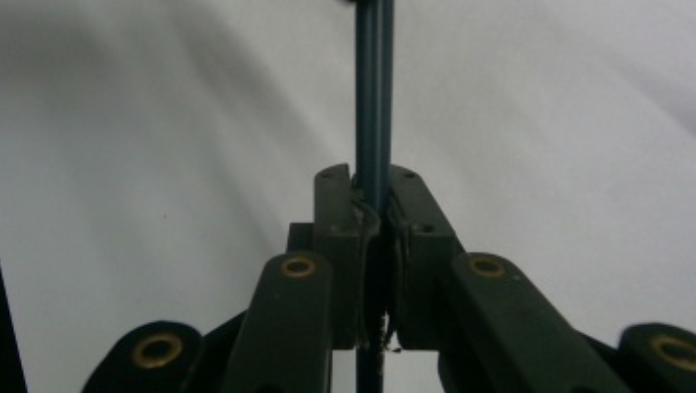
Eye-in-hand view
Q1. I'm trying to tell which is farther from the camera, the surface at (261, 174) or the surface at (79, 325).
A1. surface at (261, 174)

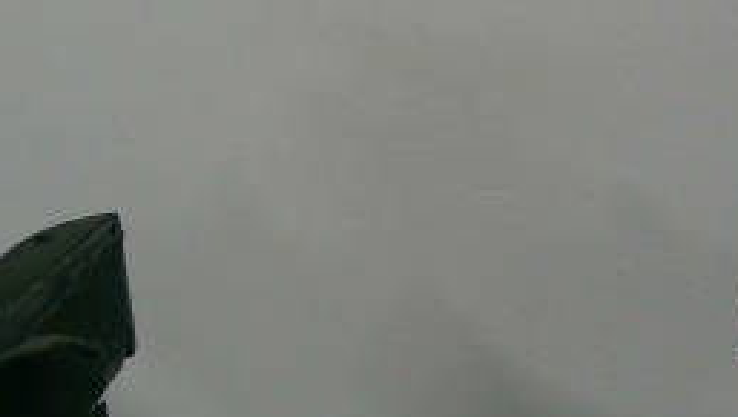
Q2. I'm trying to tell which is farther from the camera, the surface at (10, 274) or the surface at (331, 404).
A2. surface at (331, 404)

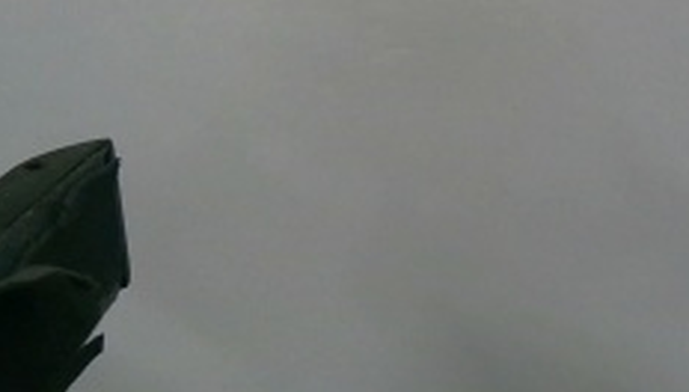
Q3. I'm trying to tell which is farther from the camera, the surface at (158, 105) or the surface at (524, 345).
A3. surface at (158, 105)

